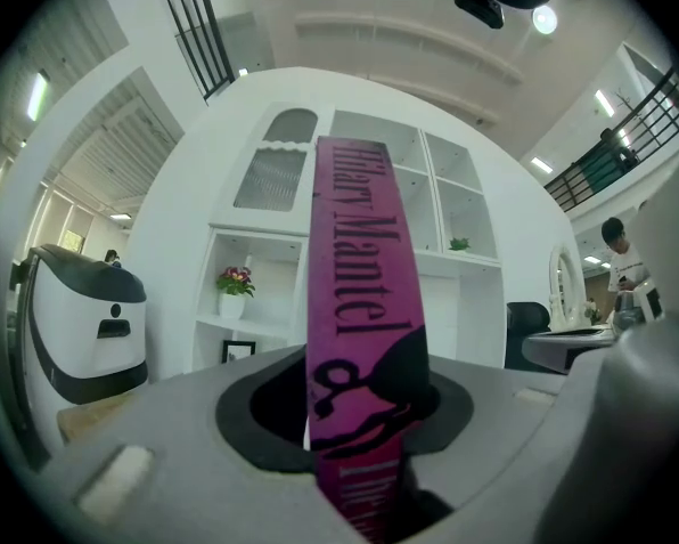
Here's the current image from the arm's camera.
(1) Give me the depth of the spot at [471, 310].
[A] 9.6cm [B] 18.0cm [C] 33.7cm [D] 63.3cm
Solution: D
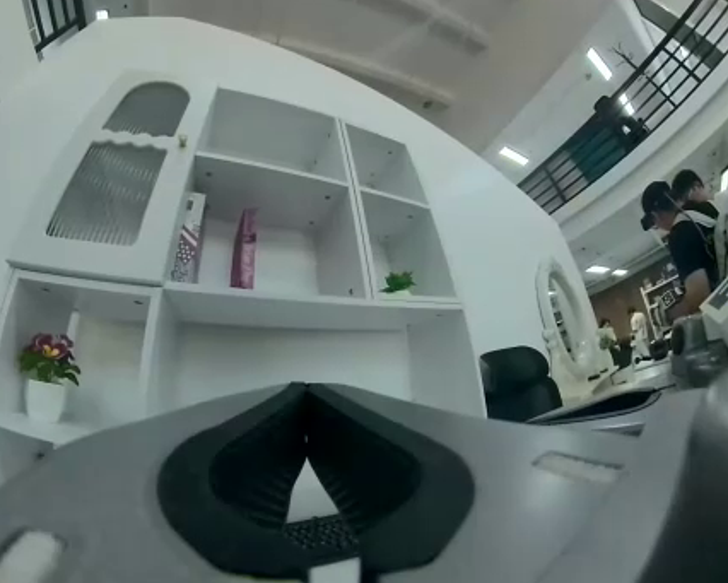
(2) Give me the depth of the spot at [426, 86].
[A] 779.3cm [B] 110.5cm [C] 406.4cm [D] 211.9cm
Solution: C
